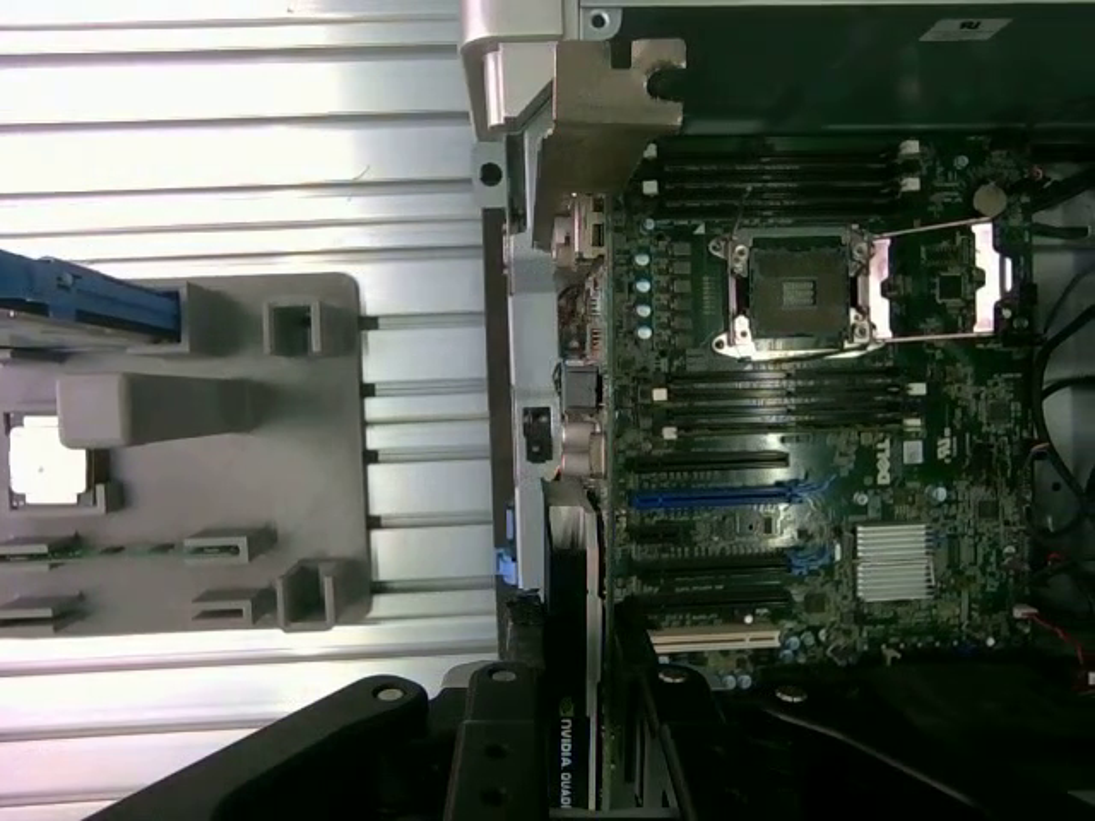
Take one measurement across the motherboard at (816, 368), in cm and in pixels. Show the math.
Physical span ≈ 30.8 cm
Opposite edges: (816, 141), (816, 664)
Apparent span = 664 - 141 = 523 px
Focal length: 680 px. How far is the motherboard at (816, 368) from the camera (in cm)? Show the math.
Distance from the camera = focal length × physical span / apparent span = 680 × 30.8 / 523 = 40.0 cm
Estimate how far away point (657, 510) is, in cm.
39.4
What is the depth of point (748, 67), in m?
0.303
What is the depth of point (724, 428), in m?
0.392
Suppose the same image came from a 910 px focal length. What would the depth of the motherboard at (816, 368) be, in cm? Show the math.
Distance from the camera = focal length × physical span / apparent span = 910 × 30.8 / 523 = 53.6 cm
